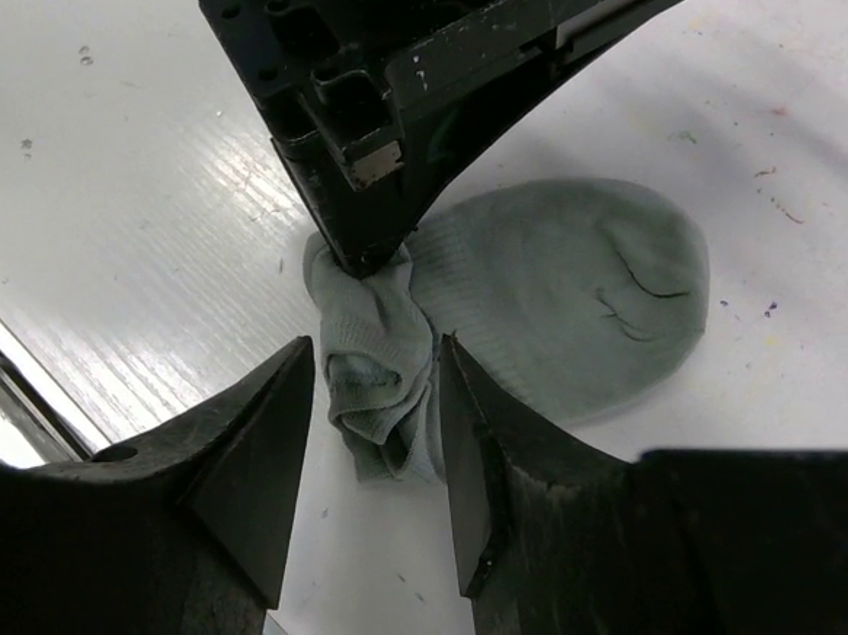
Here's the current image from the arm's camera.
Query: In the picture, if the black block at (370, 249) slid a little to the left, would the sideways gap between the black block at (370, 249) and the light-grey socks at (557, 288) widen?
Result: yes
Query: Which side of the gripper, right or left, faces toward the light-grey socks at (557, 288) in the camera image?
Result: right
